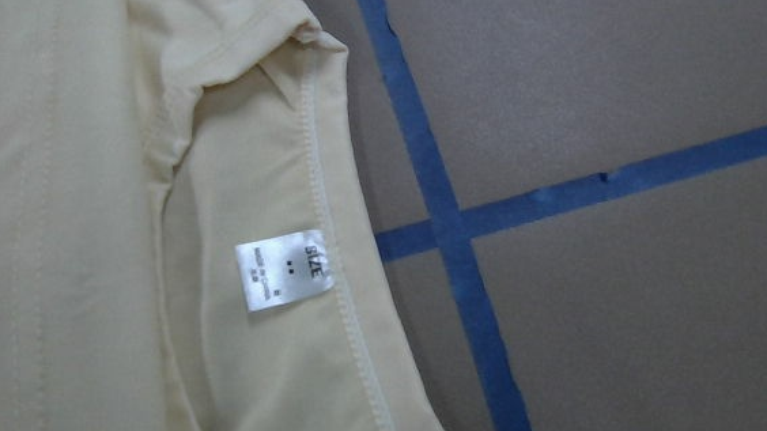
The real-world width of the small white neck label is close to 26 mm.
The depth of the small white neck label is 190 mm.
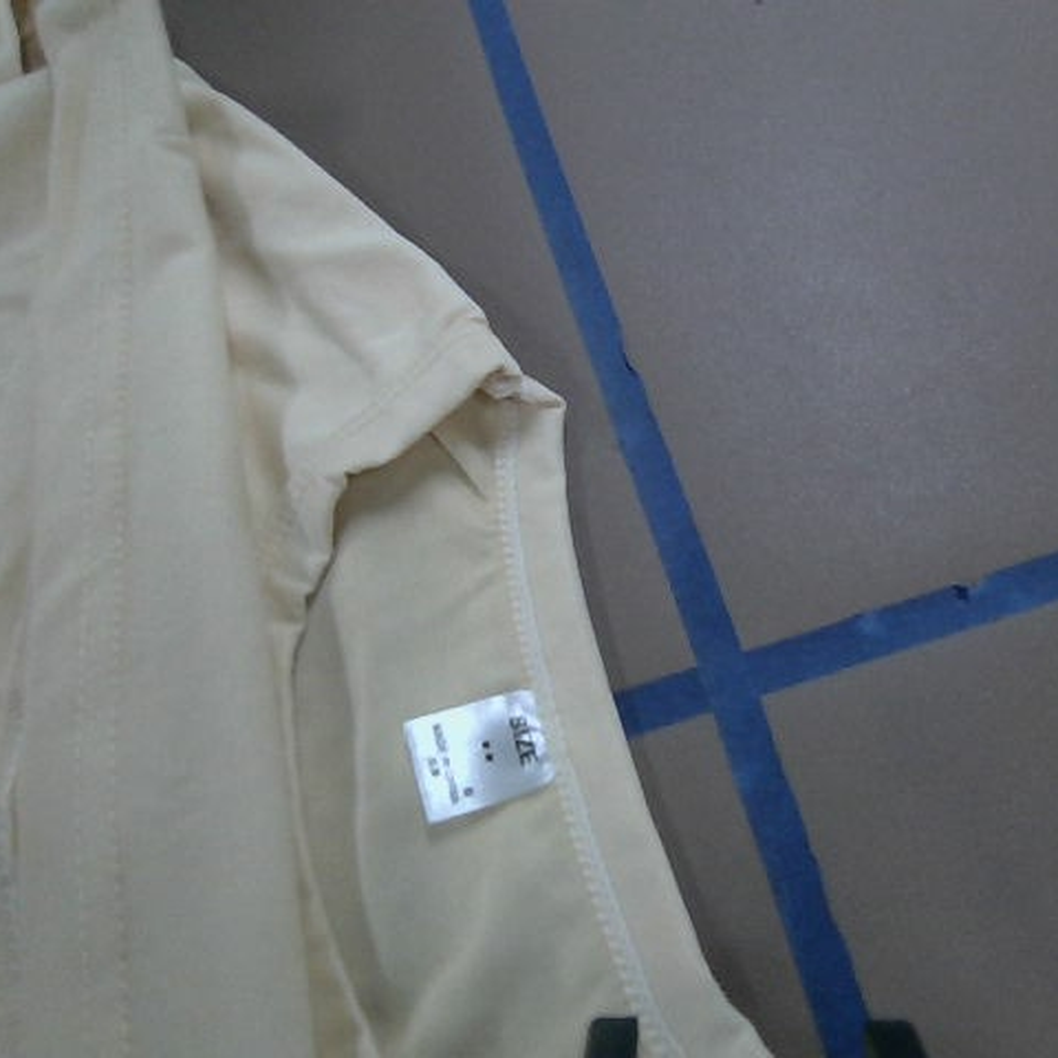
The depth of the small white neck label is 205 mm.
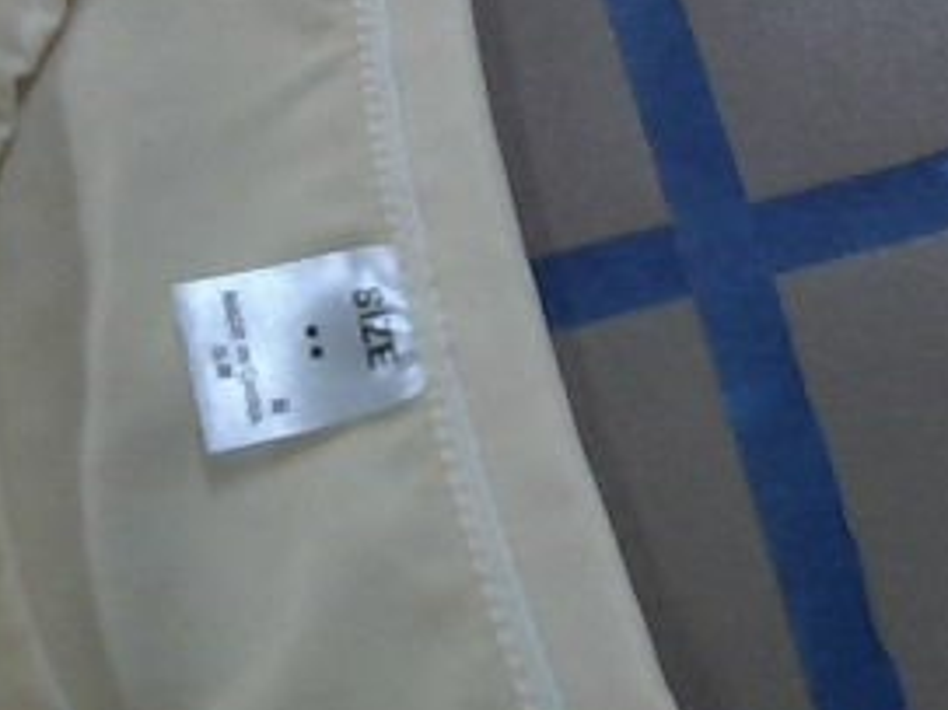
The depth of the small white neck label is 192 mm.
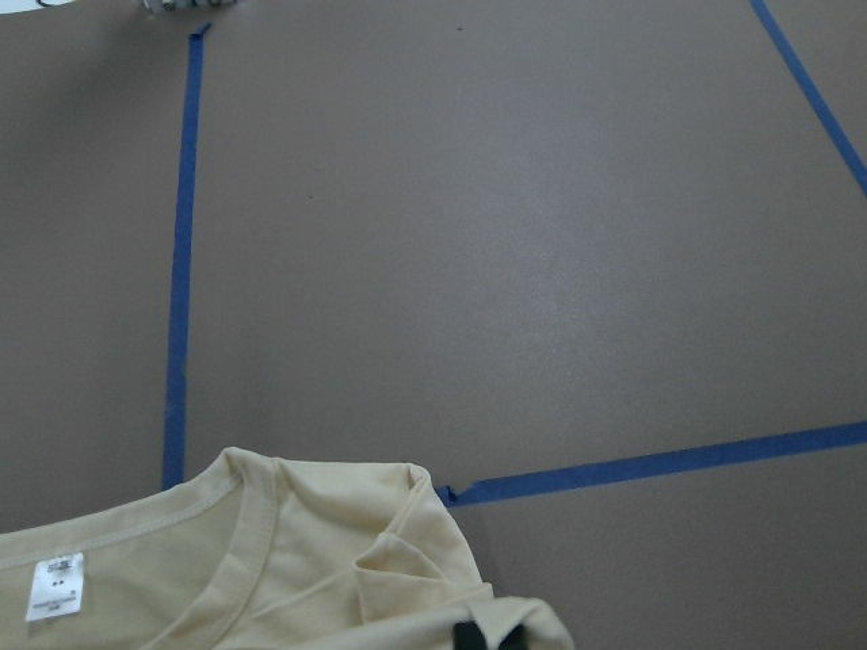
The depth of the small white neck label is 269 mm.
